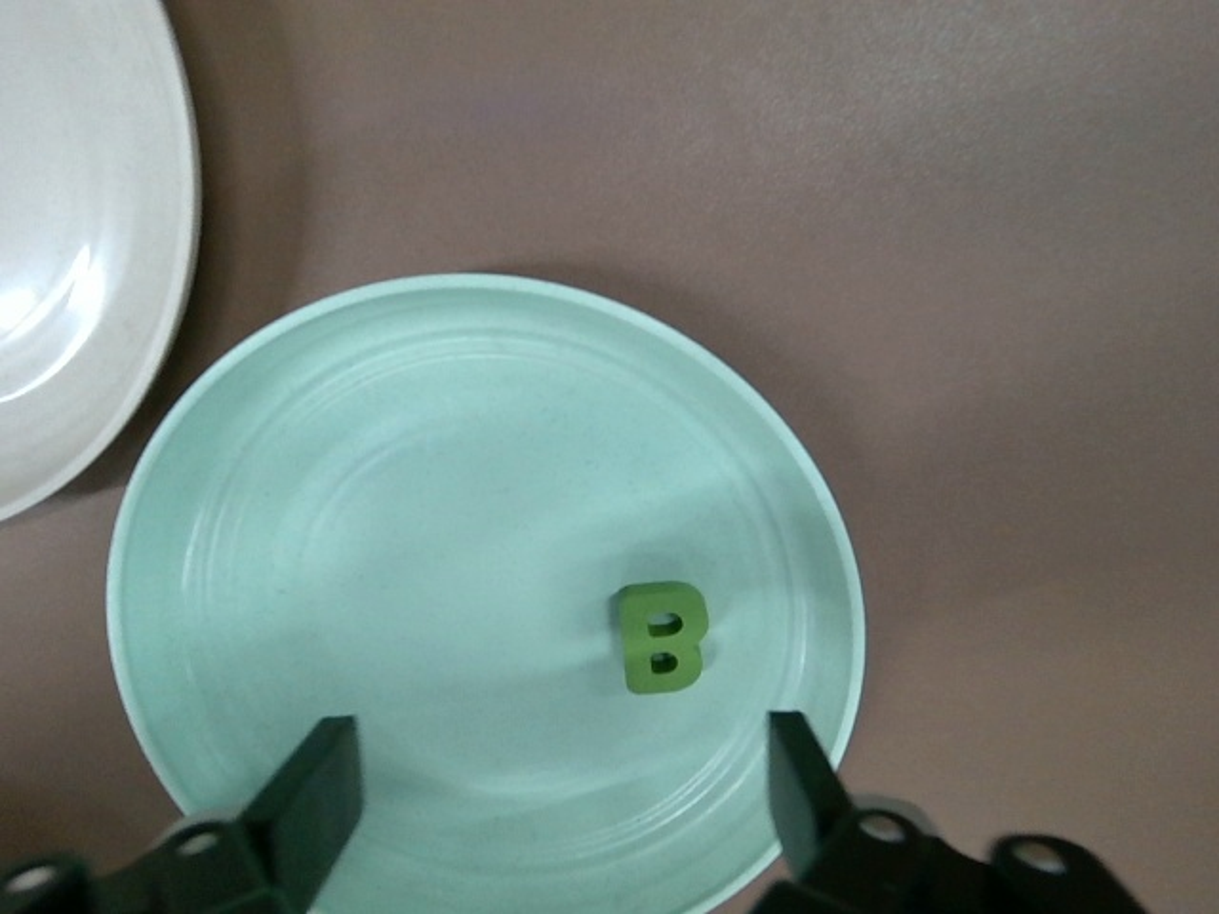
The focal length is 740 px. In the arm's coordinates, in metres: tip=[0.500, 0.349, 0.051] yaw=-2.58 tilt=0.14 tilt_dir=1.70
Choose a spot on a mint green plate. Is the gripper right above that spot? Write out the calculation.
Mint green plate: at (387, 522)
Spot straight below the gripper: (584, 623)
Error right in the image ≈ -0.055 m
Error up in the image ≈ 0.030 m
Image right, in the arm's axes = (cos(yaw), sin(yaw)) = (cos(-2.58), sin(-2.58)) = (-0.846, -0.533)
Image up, in the arm's axes = (-sin(yaw), cos(yaw)) = (0.533, -0.846)
Move = error right × image right + error up × image up = -0.055 × (-0.846, -0.533) + 0.030 × (0.533, -0.846) = (0.063, 0.004) m
Goal = tip + move = (0.500, 0.349) + (0.063, 0.004) = (0.563, 0.353) m
Distance to move = √(0.063² + 0.004²) = 0.063 m
Lined up (within 0.02 m)? 0.063 ≥ 0.02, so no
